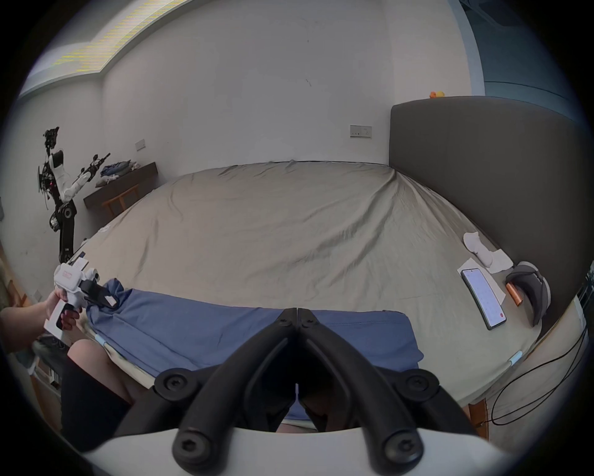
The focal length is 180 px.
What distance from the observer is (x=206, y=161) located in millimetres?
1367

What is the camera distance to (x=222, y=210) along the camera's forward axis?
0.617m

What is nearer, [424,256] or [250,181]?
[424,256]

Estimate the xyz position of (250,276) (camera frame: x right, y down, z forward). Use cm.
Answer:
(-9.3, 7.6, 33.8)

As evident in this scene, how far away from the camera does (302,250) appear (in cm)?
39.7

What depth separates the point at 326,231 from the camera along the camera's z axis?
0.456 metres

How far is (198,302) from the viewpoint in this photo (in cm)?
28.8

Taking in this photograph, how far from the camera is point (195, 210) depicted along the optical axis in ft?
2.123

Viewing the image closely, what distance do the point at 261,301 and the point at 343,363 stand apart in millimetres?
254

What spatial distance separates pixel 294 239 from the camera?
1.421 feet

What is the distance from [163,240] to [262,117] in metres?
1.173

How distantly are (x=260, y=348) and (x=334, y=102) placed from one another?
4.835 feet

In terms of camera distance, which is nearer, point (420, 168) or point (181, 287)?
point (181, 287)

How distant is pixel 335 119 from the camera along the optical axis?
3.675 feet

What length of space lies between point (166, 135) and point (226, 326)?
1872 millimetres

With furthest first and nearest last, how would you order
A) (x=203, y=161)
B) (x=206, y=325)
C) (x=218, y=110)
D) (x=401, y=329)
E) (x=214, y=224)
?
(x=203, y=161) → (x=218, y=110) → (x=214, y=224) → (x=206, y=325) → (x=401, y=329)

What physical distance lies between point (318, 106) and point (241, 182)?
0.840 metres

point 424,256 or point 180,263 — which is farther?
point 180,263

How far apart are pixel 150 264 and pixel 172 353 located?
0.955 feet

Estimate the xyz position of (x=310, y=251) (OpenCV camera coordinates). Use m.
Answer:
(0.031, 0.029, 0.391)

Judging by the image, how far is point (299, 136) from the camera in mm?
1220

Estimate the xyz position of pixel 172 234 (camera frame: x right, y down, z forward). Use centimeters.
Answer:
(-42.2, -1.4, 50.3)

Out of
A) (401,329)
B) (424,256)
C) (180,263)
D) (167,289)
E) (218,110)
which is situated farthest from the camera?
(218,110)
